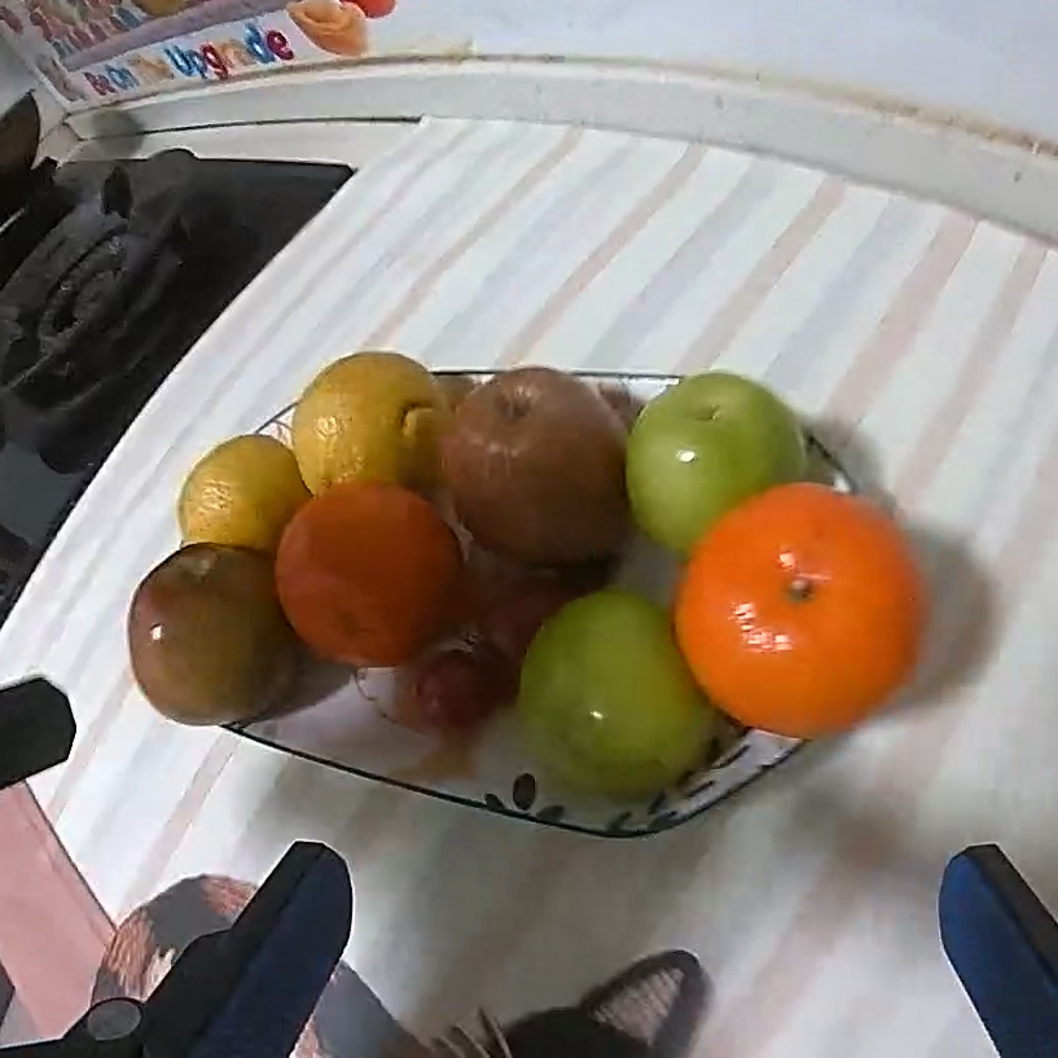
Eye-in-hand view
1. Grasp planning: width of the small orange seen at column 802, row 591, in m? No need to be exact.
About 0.06 m
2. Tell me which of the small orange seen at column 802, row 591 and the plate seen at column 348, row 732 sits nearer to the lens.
The small orange
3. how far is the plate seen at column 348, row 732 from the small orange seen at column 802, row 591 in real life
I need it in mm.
About 170 mm
